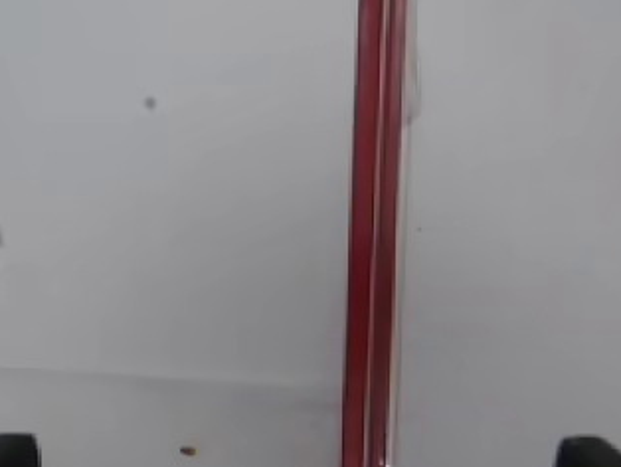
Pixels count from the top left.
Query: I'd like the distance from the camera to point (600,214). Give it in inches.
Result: 8.4 inches
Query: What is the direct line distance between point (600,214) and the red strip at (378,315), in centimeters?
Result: 5.3 centimeters
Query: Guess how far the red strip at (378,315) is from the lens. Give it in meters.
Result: 0.215 meters
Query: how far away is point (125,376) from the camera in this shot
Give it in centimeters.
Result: 21.8 centimeters
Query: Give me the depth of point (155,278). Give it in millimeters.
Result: 216 millimeters
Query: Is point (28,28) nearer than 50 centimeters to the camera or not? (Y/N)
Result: Y
